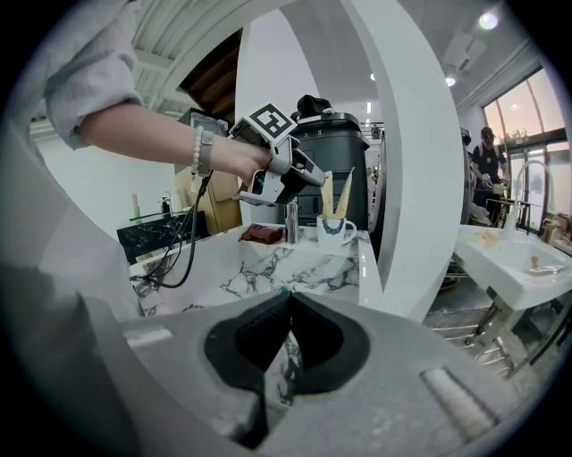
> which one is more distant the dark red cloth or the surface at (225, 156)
The dark red cloth
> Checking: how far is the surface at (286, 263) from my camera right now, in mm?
422 mm
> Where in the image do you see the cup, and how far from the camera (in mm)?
(337, 231), 325 mm
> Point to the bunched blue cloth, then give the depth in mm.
Bunched blue cloth not found
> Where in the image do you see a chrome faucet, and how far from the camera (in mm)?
(291, 221), 417 mm
